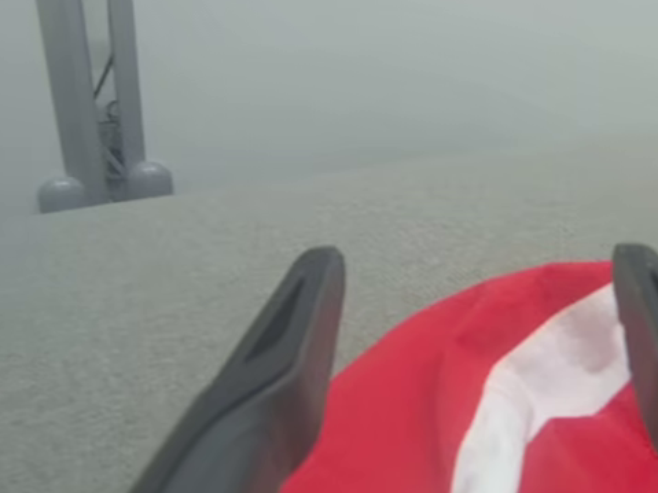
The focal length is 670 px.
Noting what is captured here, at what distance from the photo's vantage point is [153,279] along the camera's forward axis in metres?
0.355

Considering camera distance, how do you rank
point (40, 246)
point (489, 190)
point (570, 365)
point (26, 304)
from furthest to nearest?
point (489, 190), point (40, 246), point (26, 304), point (570, 365)

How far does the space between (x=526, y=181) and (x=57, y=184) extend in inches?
17.77

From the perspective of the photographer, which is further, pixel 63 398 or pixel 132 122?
pixel 132 122

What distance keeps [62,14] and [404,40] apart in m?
0.324

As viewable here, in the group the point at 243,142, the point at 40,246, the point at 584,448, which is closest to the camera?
the point at 584,448

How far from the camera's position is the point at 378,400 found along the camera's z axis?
236mm

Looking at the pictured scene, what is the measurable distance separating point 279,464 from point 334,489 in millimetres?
143

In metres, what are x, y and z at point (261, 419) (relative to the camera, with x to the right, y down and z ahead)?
(-0.007, 0.019, 0.078)

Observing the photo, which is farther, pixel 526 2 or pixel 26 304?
pixel 526 2

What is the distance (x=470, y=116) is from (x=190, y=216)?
0.497 metres

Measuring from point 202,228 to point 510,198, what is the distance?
0.633 ft

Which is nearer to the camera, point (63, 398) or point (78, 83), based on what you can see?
point (63, 398)

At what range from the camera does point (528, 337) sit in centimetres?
24.6

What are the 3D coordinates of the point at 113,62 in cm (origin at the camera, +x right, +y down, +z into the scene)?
(-19.1, -16.9, 66.1)

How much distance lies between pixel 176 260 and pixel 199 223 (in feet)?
0.139

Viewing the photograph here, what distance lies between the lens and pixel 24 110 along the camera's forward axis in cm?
65.1

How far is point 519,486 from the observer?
19.2 cm

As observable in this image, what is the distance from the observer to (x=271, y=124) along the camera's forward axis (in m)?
0.746

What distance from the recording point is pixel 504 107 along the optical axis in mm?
828

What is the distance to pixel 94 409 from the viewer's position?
0.921 feet

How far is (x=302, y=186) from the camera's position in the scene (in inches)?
17.98

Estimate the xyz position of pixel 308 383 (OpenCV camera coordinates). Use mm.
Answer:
(-2, 17, 86)
